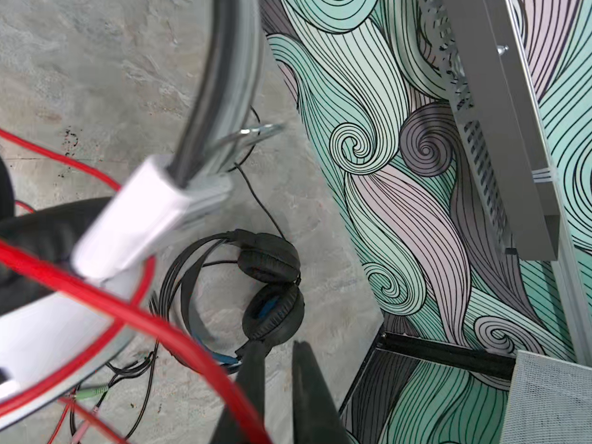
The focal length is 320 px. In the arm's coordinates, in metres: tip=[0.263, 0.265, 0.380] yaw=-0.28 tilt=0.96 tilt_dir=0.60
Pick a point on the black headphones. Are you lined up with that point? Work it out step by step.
Black headphones: pixel (267, 260)
Spot straight below the gripper: (274, 358)
Offset right in the picture ~ 0.249 m (measured in the arm's xy plane; from this camera angle, the point appears left of the landing spot)
Offset up in the picture ~ 0.016 m
Picture right, in the arm's axes = (cos(yaw), sin(yaw)) = (cos(-0.28), sin(-0.28)) = (0.961, -0.276)
Picture up, in the arm's axes = (-sin(yaw), cos(yaw)) = (0.276, 0.961)
Move = offset right * picture right + offset up * picture up = 0.249 * (0.961, -0.276) + 0.016 * (0.276, 0.961) = (0.244, -0.053) m
Target = tip + move = (0.263, 0.265) + (0.244, -0.053) = (0.507, 0.212) m
Length of the move = sqrt(0.244**2 + (-0.053)**2) = 0.250 m
Lined up (within 0.02 m)? 0.250 >= 0.02, so no
